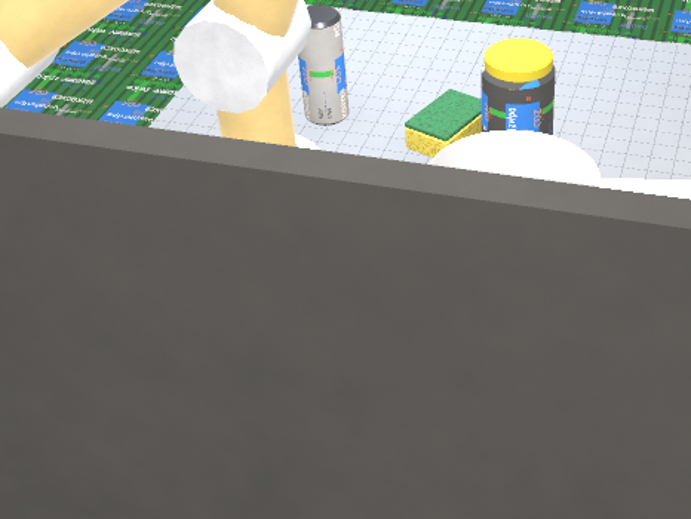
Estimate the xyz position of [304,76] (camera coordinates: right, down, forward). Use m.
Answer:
(-0.047, -0.211, 1.366)

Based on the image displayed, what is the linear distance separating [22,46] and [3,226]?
55.0 cm

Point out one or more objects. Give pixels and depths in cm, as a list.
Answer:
- can (323, 68): 135.0 cm
- jar (518, 86): 123.7 cm
- sponge (444, 122): 132.4 cm

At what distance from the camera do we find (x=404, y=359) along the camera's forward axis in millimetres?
556

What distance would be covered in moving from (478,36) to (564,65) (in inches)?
5.32

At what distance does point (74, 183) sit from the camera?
21.79 inches

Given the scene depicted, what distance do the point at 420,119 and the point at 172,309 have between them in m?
0.787

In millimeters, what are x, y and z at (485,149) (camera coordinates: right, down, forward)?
(144, -113, 1200)

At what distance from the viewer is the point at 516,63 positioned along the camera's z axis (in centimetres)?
124.0

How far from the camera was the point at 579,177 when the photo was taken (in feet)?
3.838

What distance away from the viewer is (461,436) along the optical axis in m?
0.576

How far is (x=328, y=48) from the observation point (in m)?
1.335

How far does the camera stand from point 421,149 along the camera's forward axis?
1.334m

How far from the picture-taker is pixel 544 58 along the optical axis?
4.080 ft

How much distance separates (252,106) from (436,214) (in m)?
0.701
